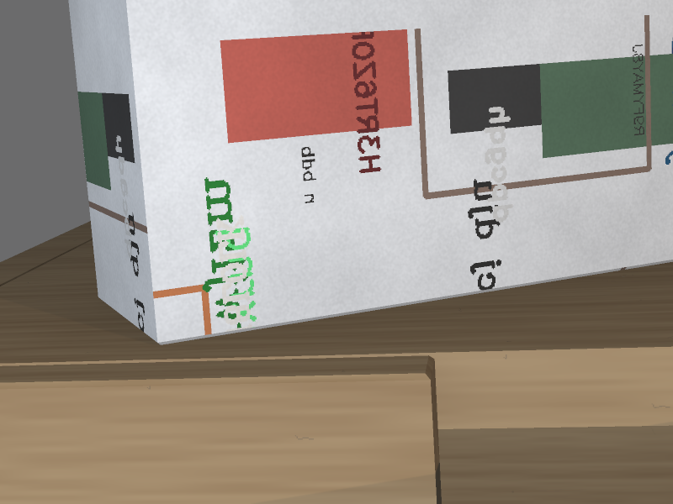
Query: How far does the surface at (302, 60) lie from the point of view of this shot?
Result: 248 millimeters.
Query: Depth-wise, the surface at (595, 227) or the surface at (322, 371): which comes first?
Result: The surface at (322, 371).
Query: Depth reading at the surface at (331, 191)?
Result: 255 millimeters.
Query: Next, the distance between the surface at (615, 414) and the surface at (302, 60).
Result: 97 millimeters.
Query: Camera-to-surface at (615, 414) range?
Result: 223 millimeters.
